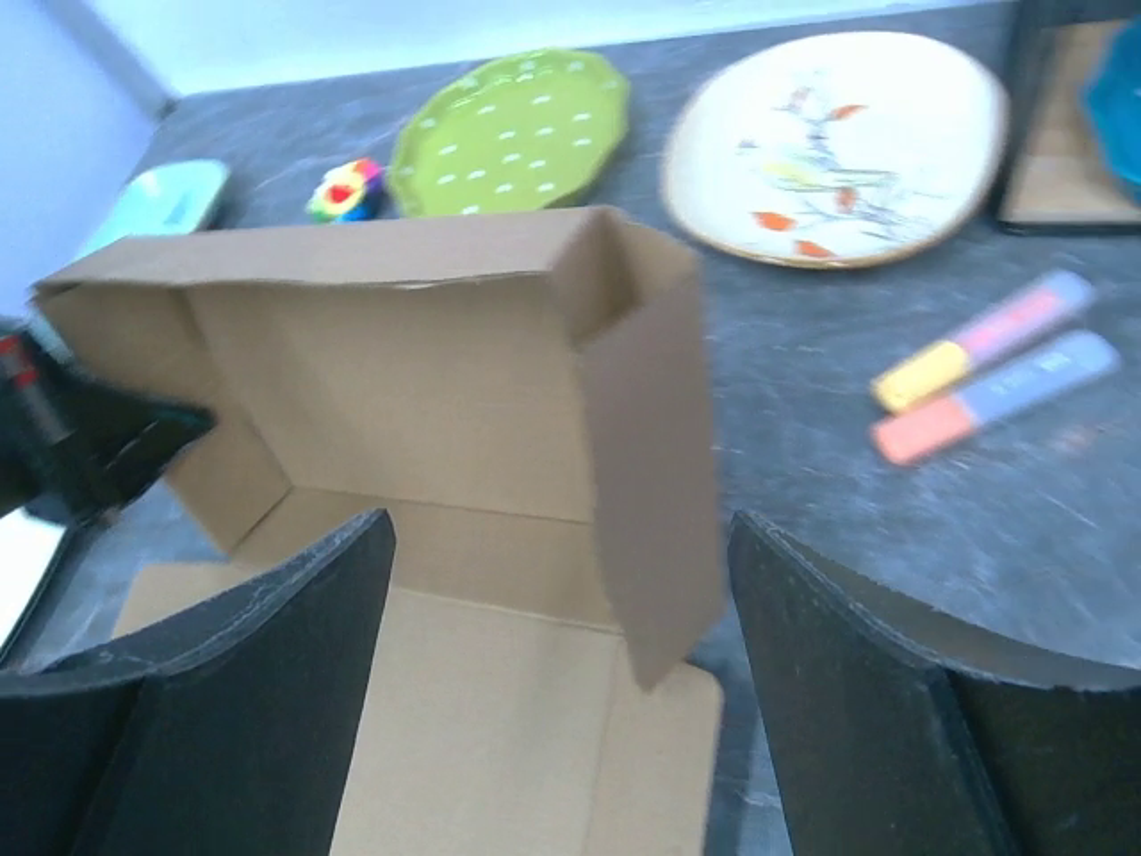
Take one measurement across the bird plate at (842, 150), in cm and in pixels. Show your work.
True span ≈ 19.3 cm
Opposite edges: (667, 149), (1001, 149)
Apparent span = 1001 − 667 = 334 px
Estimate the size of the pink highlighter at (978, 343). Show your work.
True span ≈ 12.0 cm
Opposite edges: (881, 402), (1084, 280)
Apparent span = √((1084 − 881)² + (402 − 280)²) = 237 px
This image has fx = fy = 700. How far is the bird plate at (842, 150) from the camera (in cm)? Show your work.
Depth = focal length × true span ÷ apparent span = 700 × 19.3 ÷ 334 = 40.4 cm
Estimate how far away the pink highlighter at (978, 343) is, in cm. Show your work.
Depth = focal length × true span ÷ apparent span = 700 × 12.0 ÷ 237 = 35.4 cm
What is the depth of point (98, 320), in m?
0.333
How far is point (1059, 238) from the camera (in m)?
0.377
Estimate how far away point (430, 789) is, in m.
0.335
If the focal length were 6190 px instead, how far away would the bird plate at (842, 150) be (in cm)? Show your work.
Depth = focal length × true span ÷ apparent span = 6190 × 19.3 ÷ 334 = 357.7 cm
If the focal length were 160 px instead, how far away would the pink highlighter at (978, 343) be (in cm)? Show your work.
Depth = focal length × true span ÷ apparent span = 160 × 12.0 ÷ 237 = 8.1 cm
